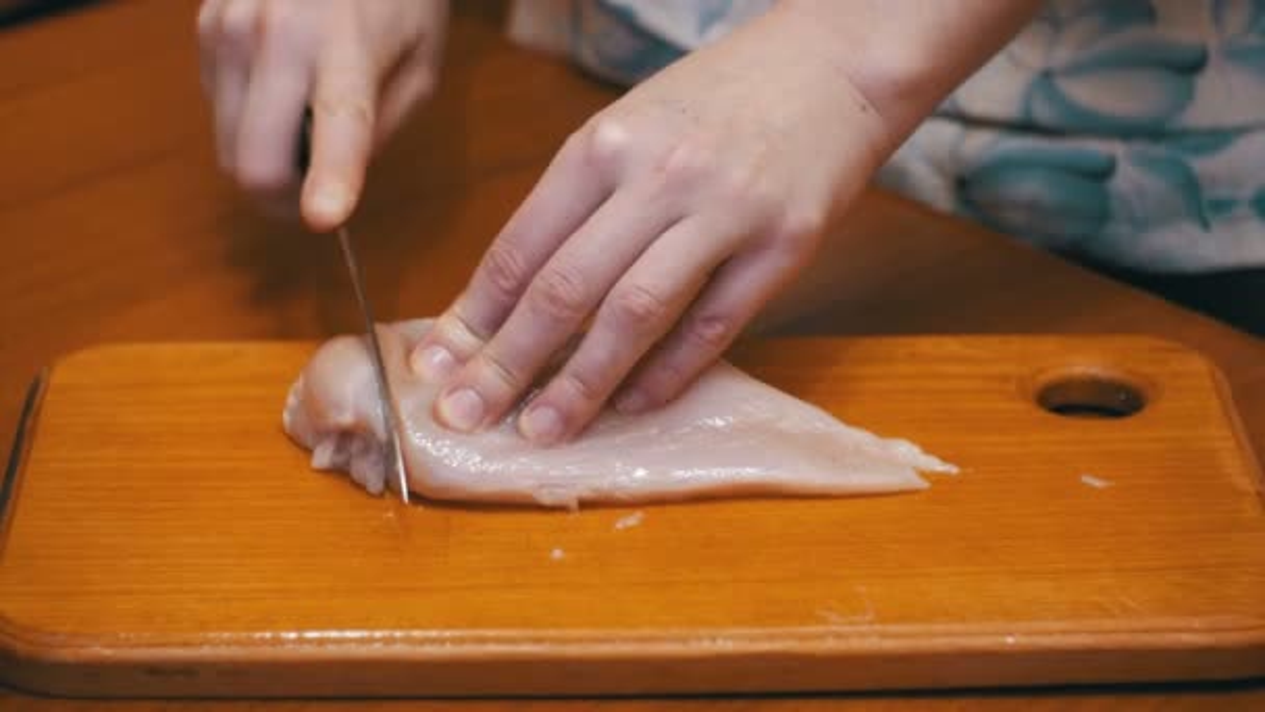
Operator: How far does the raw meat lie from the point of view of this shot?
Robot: About 66.9 cm
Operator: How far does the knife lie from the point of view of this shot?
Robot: About 68.5 cm
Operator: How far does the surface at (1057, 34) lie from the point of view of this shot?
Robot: About 77.8 cm
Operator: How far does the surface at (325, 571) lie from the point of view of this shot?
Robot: About 63.9 cm
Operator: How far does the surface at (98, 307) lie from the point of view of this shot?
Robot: About 77.2 cm
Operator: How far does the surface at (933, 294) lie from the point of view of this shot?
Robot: About 76.6 cm
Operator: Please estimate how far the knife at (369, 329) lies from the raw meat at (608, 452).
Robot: About 8.3 cm
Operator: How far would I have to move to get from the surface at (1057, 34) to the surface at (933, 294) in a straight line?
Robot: About 10.1 cm
